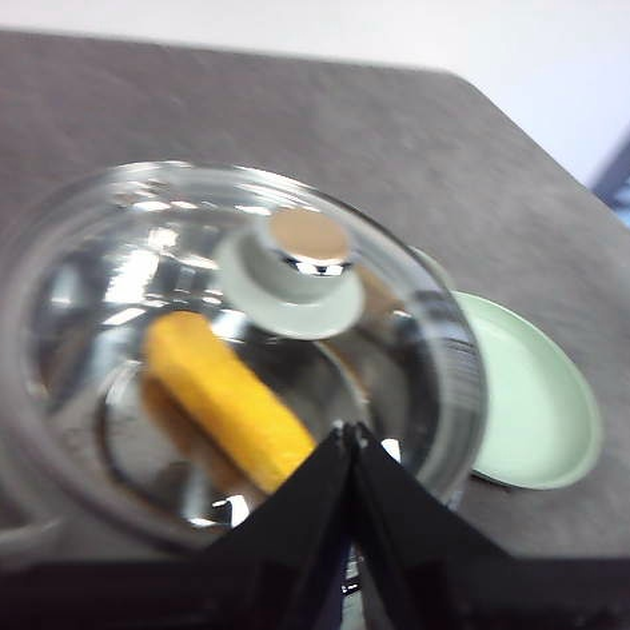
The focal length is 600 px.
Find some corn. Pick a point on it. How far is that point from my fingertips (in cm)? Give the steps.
Where the fingertips would meet: at (350, 443), depth ≈ 13.3 cm
Corn: at (227, 398), depth ≈ 29.2 cm
Ahead = object depth - fingertip depth = 29.2 - 13.3 = 15.9 cm
Right of the fingertips ≈ -5.9 cm
Down from the fingertips ≈ 1.0 cm
Total distance = √(ahead² + right² + down²) = √(15.9² + (-5.9)² + 1.0²) = 17.0 cm
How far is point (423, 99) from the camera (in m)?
0.945
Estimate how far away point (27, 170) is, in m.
0.506
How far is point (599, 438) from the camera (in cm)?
50.9
